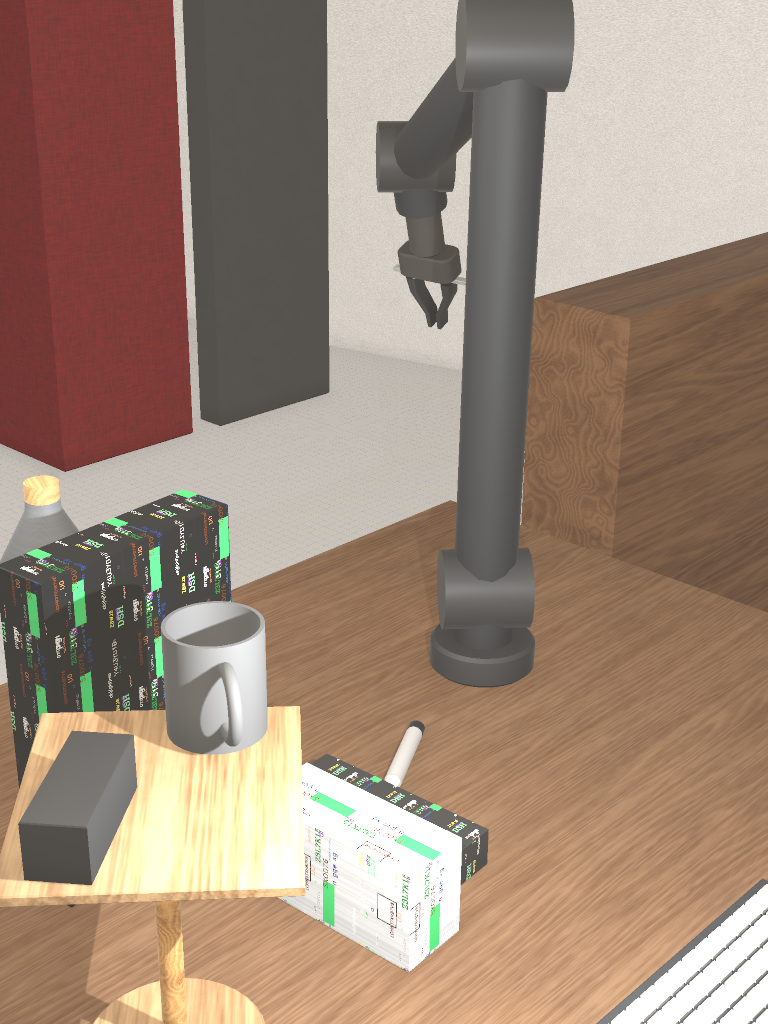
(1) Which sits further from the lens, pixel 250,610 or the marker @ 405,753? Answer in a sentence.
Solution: The marker @ 405,753 is more distant.
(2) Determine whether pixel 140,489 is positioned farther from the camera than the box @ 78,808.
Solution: Yes
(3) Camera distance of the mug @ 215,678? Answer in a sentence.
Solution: The camera is 0.97 m from the mug @ 215,678.
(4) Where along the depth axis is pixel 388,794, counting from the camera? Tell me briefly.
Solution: 1.27 m or so.
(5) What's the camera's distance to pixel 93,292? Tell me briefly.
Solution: 3.74 m.
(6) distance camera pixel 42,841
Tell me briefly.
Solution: Close to 0.85 m.
